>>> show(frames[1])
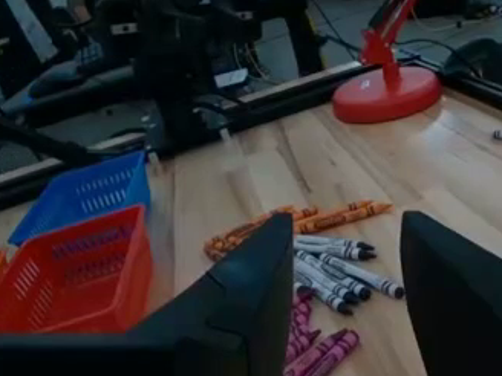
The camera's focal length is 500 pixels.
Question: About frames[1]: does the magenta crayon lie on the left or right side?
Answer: right

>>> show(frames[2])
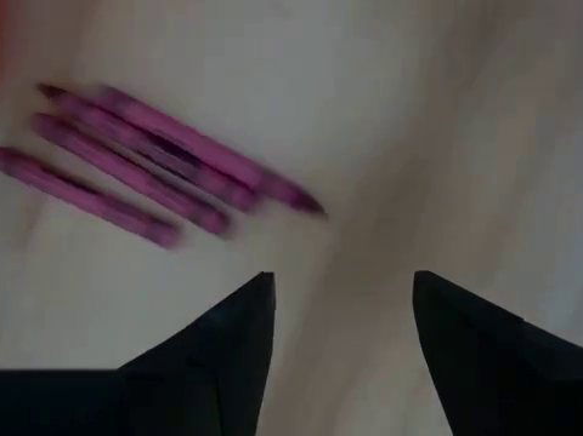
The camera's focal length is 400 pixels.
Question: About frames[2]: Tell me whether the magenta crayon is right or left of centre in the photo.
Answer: left

